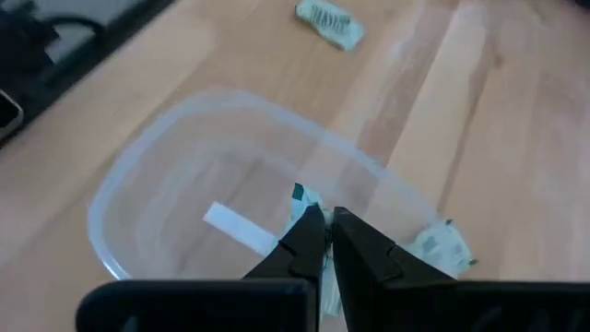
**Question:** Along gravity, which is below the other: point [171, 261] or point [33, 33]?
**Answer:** point [171, 261]

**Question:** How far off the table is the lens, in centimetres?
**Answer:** 16.2

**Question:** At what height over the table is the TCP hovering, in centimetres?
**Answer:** 5.9

